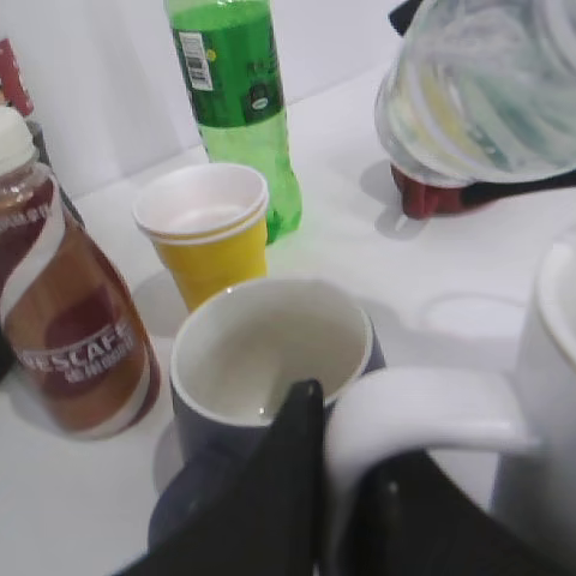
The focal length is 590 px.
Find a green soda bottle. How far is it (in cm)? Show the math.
Location: (233, 108)
Endpoints: (197, 125), (284, 111)
Apparent size = sqrt((284 - 197)**2 + (125 - 111)**2) = 88 px
Actual size ~ 5.6 cm
Distance = focal length * actual size / apparent size = 590 * 5.6 / 88 = 37.5 cm
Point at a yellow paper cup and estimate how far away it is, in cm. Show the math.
Location: (209, 234)
Endpoints: (158, 253), (267, 199)
Apparent size = sqrt((267 - 158)**2 + (253 - 199)**2) = 122 px
Actual size ~ 6.5 cm
Distance = focal length * actual size / apparent size = 590 * 6.5 / 122 = 31.4 cm
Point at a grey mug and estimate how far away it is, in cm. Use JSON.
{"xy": [269, 361], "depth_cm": 26.2}
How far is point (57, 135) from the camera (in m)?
0.487
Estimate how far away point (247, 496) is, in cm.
7.8
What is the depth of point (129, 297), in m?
0.285
